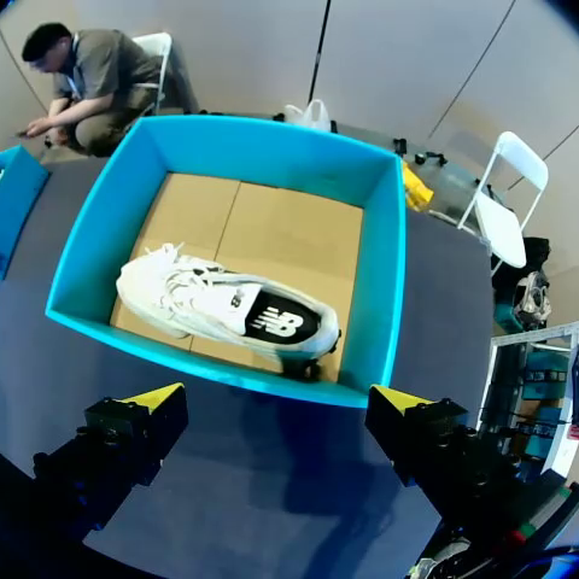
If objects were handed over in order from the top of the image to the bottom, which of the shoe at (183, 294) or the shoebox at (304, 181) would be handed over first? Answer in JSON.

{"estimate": "the shoebox"}

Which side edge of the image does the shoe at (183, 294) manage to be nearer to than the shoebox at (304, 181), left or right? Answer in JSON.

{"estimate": "left"}

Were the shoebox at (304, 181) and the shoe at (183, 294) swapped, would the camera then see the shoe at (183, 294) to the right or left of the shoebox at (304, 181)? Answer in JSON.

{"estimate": "right"}

